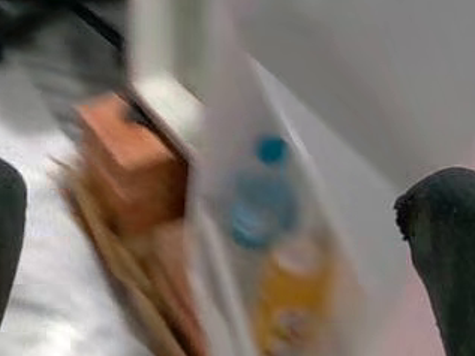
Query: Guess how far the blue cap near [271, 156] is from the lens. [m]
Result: 0.539 m
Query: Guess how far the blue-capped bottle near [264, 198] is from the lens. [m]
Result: 0.561 m
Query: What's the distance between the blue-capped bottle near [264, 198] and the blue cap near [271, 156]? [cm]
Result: 4.4 cm
